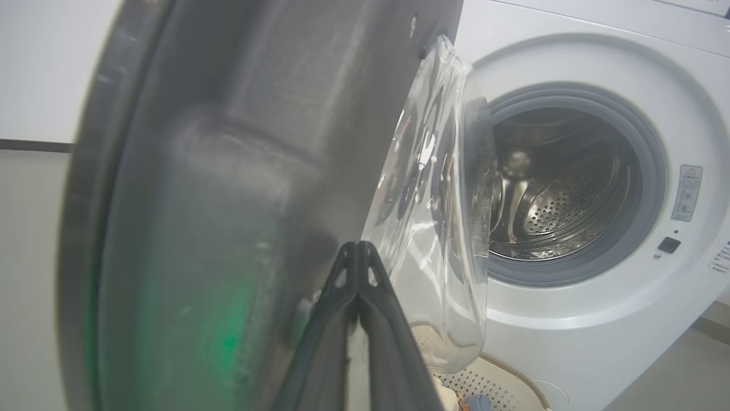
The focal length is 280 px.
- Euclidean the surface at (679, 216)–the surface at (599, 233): 98 millimetres
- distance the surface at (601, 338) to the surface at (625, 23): 468 millimetres
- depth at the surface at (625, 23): 328 millimetres
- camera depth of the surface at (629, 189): 391 millimetres
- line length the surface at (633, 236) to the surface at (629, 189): 71 millimetres
